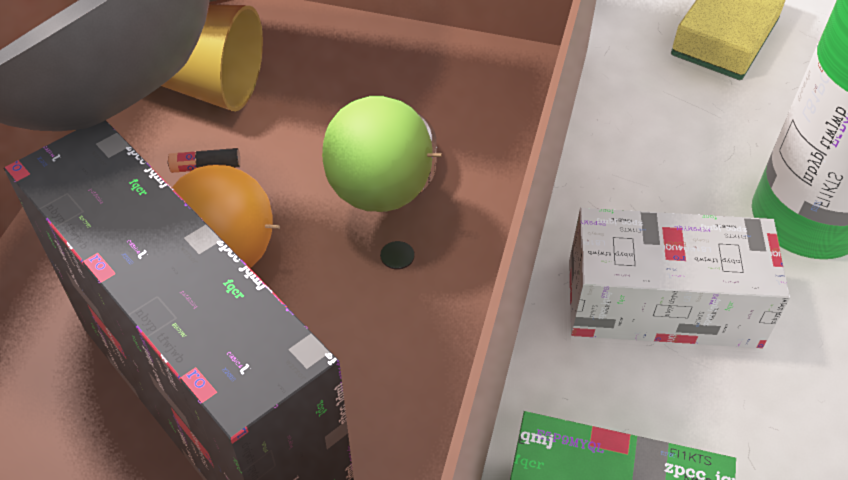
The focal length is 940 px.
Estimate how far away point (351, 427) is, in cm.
61.8
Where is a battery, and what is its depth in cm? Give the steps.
Location: (203, 159)
Endpoints: (168, 163), (239, 157)
Size in pixels = √((239 − 168)² + (163 − 157)²) = 71 px
Physical size ≈ 5.1 cm
Distance = focal length × physical size ÷ size in pixels = 940 × 5.1 ÷ 71 = 67.5 cm
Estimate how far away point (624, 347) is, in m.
0.661
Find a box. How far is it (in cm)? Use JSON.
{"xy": [184, 315], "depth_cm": 47.1}
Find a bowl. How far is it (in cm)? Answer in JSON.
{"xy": [95, 61], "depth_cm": 48.9}
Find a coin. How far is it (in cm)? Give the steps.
Location: (397, 255)
Endpoints: (380, 255), (414, 255)
Size in pixels = 414 − 380 = 34 px
Physical size ≈ 2.5 cm
Distance = focal length × physical size ÷ size in pixels = 940 × 2.5 ÷ 34 = 69.1 cm
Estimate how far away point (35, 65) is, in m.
0.479
